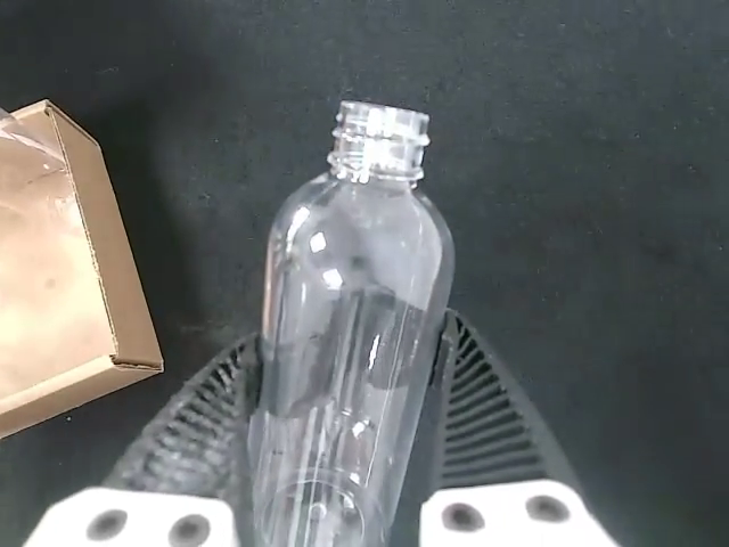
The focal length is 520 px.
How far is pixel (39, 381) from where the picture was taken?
Depth: 0.288 m.
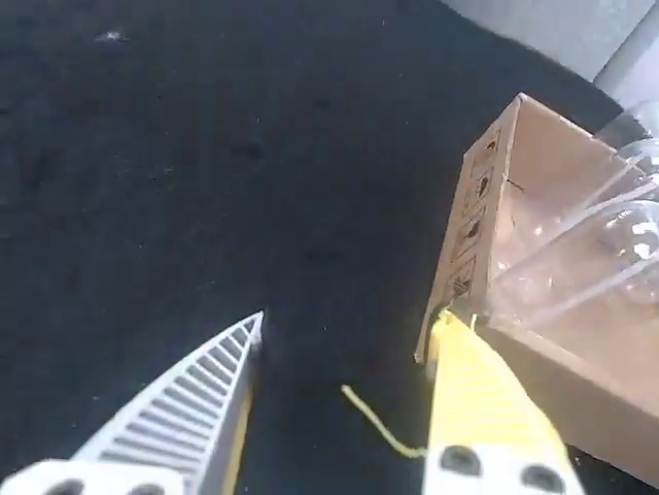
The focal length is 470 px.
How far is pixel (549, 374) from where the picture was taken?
Depth: 0.160 m.
